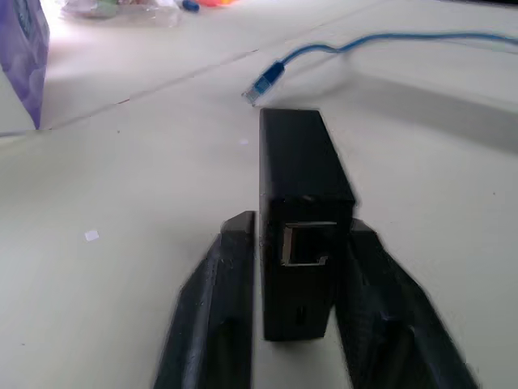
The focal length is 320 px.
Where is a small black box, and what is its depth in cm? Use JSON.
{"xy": [306, 194], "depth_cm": 7.0}
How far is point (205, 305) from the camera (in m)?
0.063
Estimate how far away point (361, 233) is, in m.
0.077
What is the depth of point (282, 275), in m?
0.079
